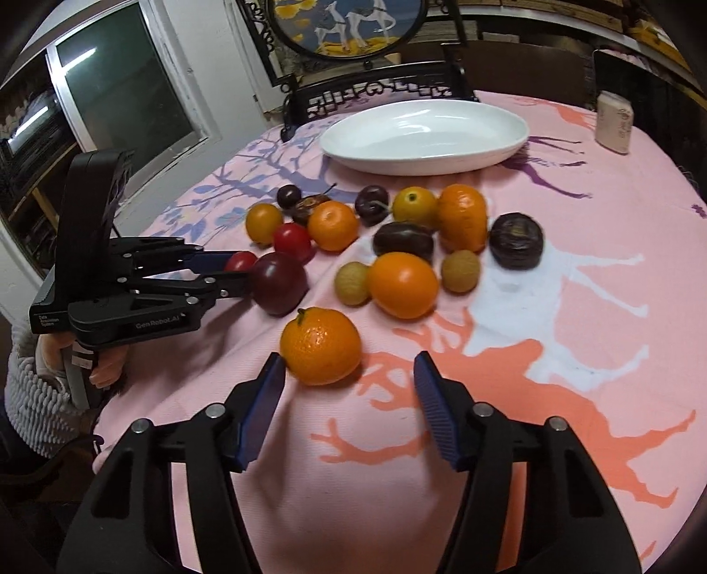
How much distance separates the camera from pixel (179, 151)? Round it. ~1.05 m.
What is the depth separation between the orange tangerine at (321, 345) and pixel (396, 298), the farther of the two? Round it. ~0.02 m.
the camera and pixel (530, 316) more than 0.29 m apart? No.
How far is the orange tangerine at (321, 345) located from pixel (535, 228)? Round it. ~0.15 m.
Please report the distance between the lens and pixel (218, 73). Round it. ~0.92 m.
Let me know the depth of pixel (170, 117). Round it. ~0.94 m.
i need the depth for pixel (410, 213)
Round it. ~0.18 m.
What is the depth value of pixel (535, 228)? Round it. ~0.14 m.
